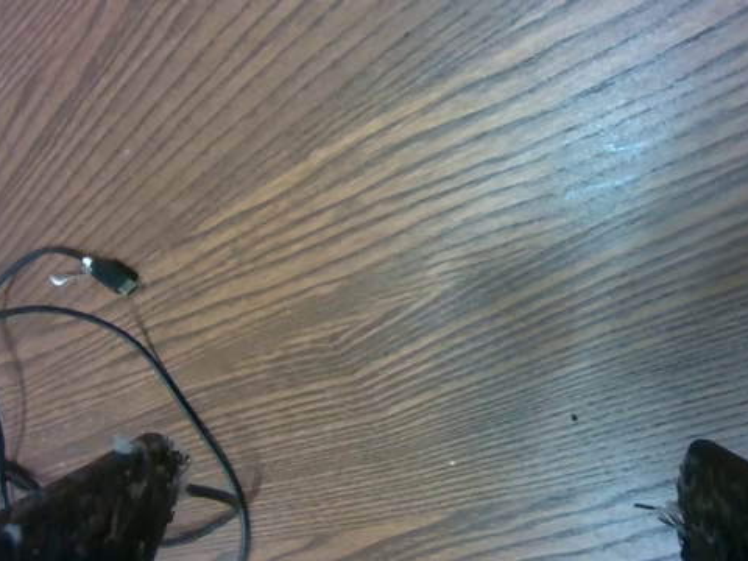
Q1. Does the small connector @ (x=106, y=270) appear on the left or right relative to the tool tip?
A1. left

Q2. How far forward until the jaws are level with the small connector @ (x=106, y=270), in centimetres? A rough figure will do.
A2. about 18 centimeters

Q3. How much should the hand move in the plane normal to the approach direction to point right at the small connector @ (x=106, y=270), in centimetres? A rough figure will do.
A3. 18 centimeters to the left, 4 centimeters down

